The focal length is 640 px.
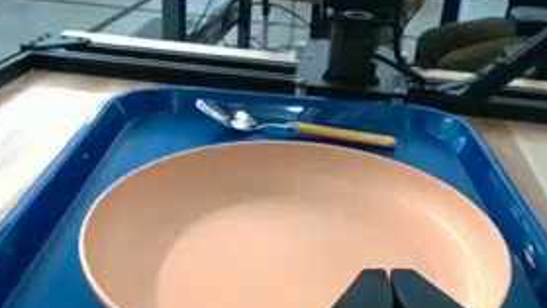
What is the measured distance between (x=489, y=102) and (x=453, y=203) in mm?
293

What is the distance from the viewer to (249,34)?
2.182 metres

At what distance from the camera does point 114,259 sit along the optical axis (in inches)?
14.83

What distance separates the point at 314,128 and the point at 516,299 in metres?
0.283

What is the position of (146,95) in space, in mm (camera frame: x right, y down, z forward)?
(-121, -56, 631)

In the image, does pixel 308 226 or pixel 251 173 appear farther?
pixel 251 173

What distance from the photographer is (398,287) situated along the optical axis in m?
0.094

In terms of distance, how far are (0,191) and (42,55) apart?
0.993 feet

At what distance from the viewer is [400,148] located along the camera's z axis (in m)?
0.601

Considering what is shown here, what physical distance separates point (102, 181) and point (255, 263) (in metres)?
0.161

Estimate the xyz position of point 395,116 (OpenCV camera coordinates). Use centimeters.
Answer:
(12.6, -3.8, 64.7)

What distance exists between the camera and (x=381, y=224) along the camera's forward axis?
452mm

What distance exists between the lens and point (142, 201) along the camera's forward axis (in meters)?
0.436

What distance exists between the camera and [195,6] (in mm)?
2001

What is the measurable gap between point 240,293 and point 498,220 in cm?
22.0

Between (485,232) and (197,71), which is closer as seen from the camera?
(485,232)

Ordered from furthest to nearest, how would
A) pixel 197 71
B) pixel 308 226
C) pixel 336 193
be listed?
pixel 197 71
pixel 336 193
pixel 308 226

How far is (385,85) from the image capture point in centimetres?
70.8

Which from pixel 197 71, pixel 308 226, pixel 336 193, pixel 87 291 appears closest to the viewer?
pixel 87 291

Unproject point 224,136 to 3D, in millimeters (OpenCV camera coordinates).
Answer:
(-44, -16, 599)

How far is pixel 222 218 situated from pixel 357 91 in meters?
0.296

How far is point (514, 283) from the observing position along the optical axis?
39.5 centimetres

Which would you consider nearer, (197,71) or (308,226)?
(308,226)
